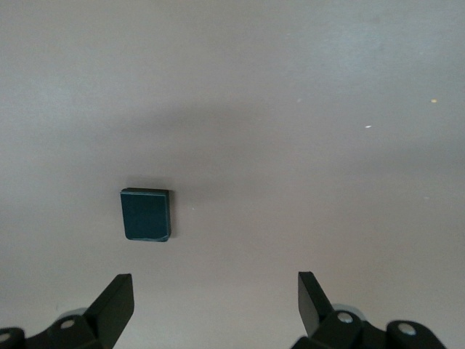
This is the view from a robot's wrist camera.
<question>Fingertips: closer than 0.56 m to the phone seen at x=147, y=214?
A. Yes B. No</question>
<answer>A</answer>
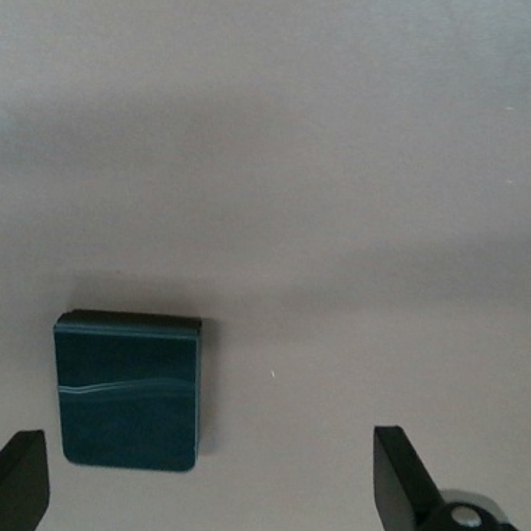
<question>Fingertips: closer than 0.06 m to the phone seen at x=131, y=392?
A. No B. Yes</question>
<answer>A</answer>
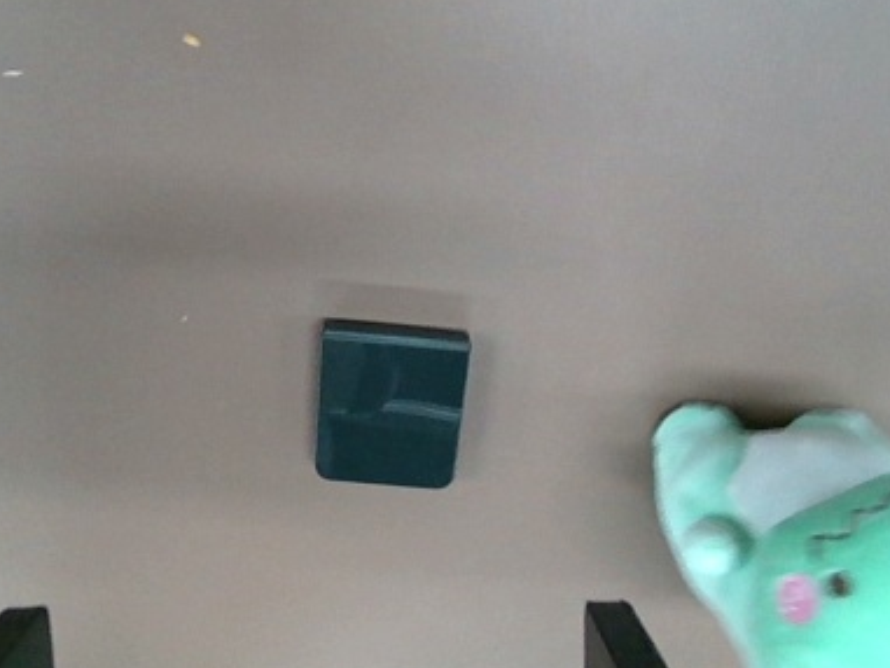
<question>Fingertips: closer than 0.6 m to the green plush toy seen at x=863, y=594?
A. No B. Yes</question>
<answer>B</answer>
